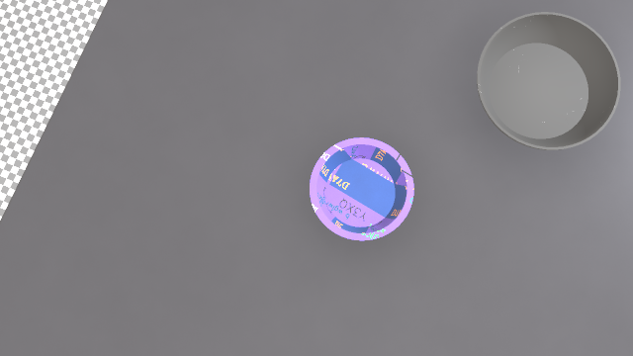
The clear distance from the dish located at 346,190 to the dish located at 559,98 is 2.4 inches.
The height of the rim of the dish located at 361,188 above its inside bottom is 0.6 inches.
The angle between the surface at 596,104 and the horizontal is 58°.
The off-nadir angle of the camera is 11°.
